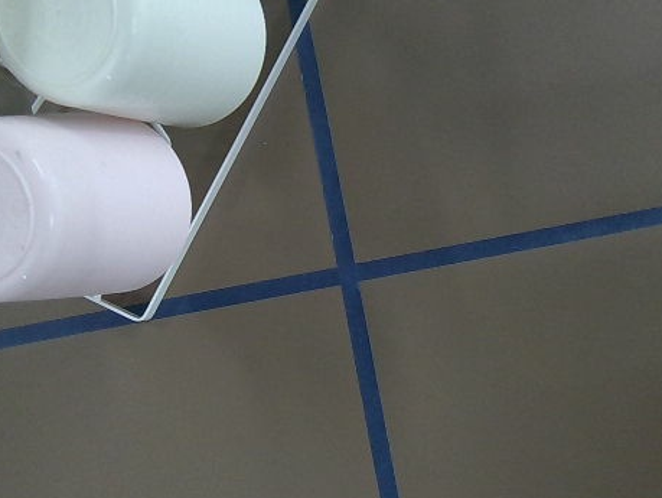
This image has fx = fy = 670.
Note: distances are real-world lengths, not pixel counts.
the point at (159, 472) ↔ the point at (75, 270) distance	17.6 cm
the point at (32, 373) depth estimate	36.1 cm
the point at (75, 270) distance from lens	22.3 cm
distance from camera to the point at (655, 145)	37.2 cm
